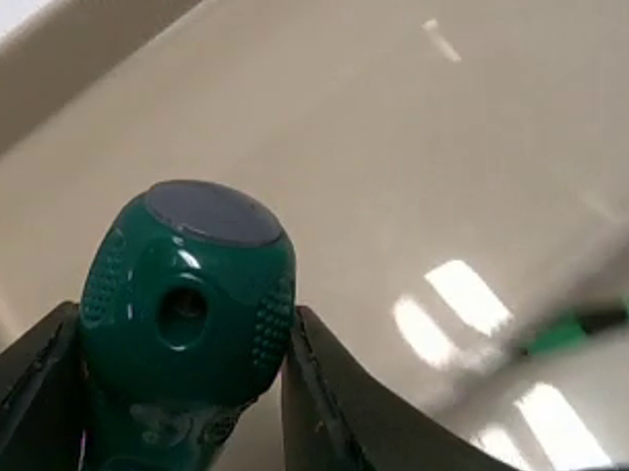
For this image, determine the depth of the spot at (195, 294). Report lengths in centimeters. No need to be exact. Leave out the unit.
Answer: 12
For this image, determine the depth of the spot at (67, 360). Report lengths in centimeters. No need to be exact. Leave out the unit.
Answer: 12
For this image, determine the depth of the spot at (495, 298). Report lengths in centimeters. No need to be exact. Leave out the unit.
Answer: 25
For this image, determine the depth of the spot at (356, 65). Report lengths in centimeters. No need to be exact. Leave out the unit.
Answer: 28
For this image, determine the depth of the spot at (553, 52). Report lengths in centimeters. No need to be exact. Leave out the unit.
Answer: 27
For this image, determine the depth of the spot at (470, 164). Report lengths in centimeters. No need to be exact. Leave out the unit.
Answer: 26
